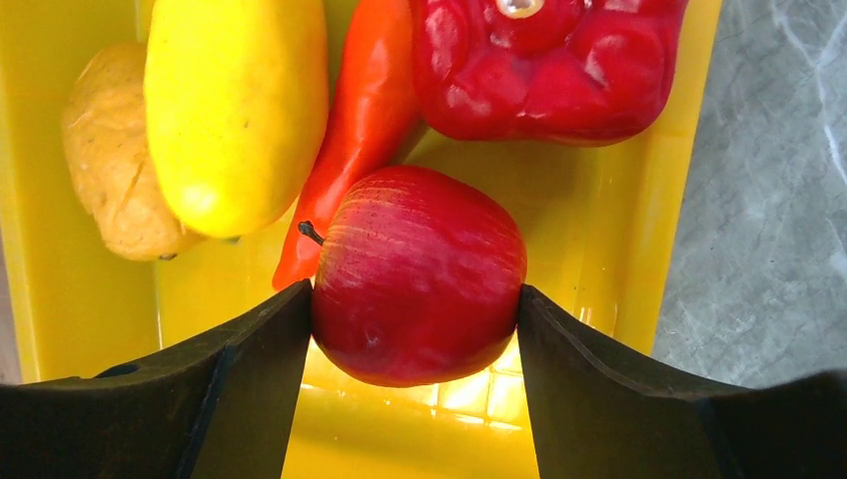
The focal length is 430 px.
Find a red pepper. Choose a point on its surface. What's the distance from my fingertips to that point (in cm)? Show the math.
Where the fingertips would meet: at (414, 292), depth ≈ 14.9 cm
Red pepper: at (548, 70), depth ≈ 10.2 cm
Forward = object depth - fingertip depth = 10.2 - 14.9 = -4.7 cm
Right of the fingertips ≈ 3.3 cm
Down from the fingertips ≈ -5.8 cm
Total distance = √(forward² + right² + down²) = √((-4.7)² + 3.3² + (-5.8)²) = 8.2 cm
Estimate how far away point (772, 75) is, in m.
0.163
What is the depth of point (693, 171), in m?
0.175
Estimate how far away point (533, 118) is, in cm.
10.7
